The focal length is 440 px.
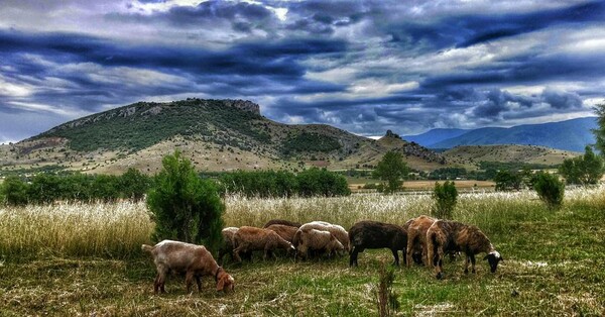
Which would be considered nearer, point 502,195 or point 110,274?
point 110,274

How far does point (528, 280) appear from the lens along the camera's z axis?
27.7 feet

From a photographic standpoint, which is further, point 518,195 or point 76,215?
point 518,195

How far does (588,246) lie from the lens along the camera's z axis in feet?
40.0

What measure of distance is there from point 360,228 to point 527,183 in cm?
5635

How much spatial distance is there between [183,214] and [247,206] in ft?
21.4

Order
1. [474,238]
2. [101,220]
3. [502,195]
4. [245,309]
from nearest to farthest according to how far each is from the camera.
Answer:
[245,309] → [474,238] → [101,220] → [502,195]

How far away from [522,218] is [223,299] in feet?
53.9

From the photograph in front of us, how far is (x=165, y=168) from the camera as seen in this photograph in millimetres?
10578

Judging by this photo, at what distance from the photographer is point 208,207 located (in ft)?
34.9

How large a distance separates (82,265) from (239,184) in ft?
126

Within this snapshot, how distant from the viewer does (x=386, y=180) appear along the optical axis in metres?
61.5

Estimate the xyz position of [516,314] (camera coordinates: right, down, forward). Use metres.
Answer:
(3.02, 2.19, 6.19)

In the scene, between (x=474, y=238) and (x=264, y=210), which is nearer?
(x=474, y=238)

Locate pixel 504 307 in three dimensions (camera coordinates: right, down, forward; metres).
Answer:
(3.00, 2.21, 6.54)

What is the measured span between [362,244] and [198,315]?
563 centimetres

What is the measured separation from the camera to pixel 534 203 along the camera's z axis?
24094 millimetres

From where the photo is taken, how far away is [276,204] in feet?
60.3

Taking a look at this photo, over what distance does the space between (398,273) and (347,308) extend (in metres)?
3.55

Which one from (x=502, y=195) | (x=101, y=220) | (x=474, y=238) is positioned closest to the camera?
(x=474, y=238)

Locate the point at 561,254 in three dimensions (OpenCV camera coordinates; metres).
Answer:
(6.57, 2.44, 11.16)

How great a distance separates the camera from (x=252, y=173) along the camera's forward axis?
5262 centimetres

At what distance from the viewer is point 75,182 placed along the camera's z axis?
44.3 m
